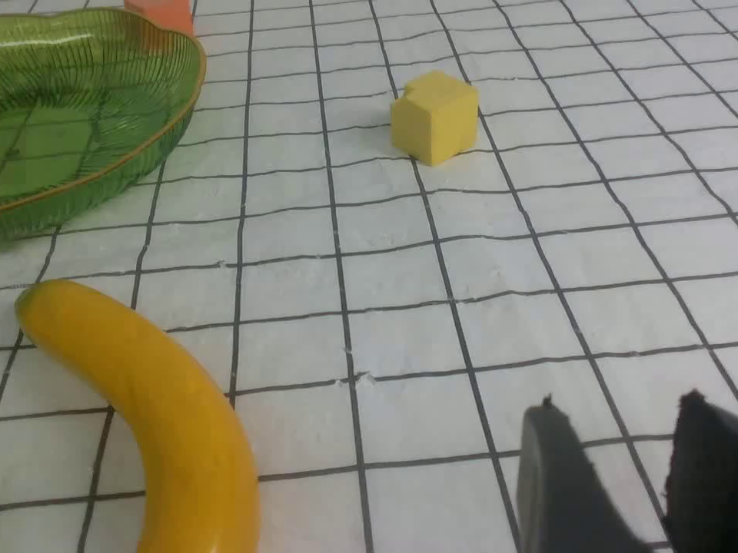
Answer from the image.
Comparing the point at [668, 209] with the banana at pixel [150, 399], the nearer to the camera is the banana at pixel [150, 399].
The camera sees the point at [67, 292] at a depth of 28 cm.
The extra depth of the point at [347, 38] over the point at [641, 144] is 13 cm.
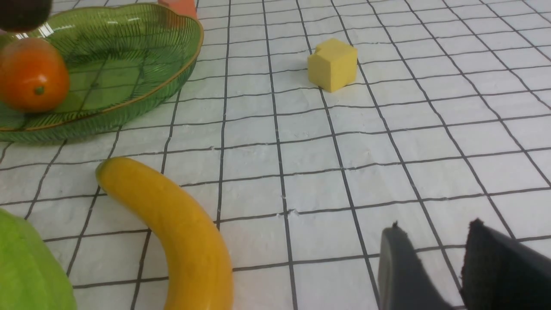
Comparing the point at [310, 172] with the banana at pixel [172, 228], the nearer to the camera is the banana at pixel [172, 228].
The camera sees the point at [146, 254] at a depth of 26 cm.
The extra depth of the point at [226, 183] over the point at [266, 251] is 5 cm.
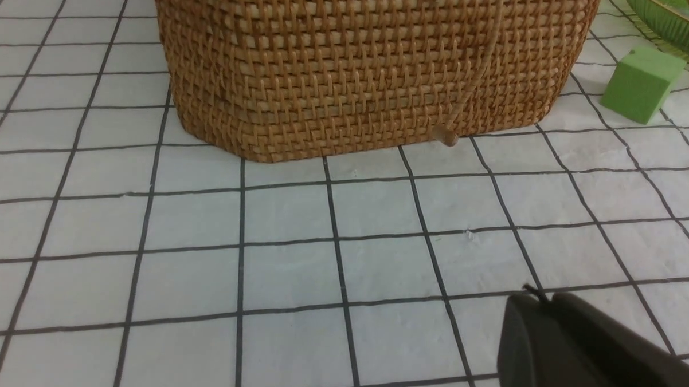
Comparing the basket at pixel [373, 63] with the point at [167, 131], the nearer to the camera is the basket at pixel [373, 63].
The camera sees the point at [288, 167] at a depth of 30 cm.
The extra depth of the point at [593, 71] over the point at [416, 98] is 10 cm.
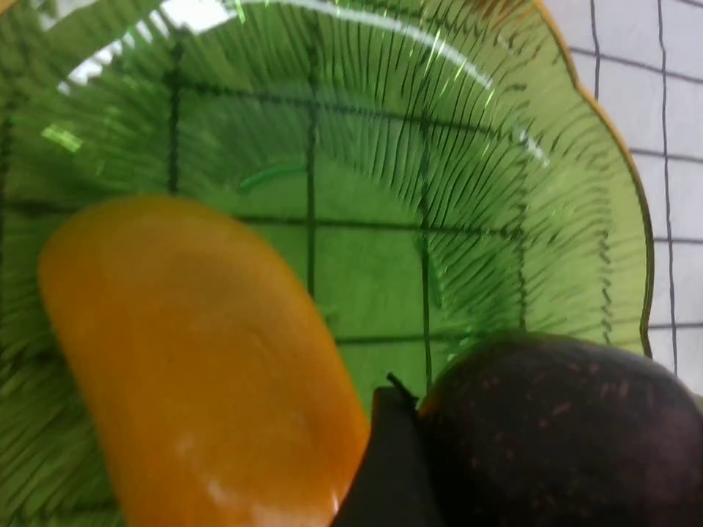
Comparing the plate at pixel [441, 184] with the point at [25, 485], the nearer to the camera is the point at [25, 485].
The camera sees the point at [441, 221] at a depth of 26 cm.
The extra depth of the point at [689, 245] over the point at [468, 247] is 9 cm.
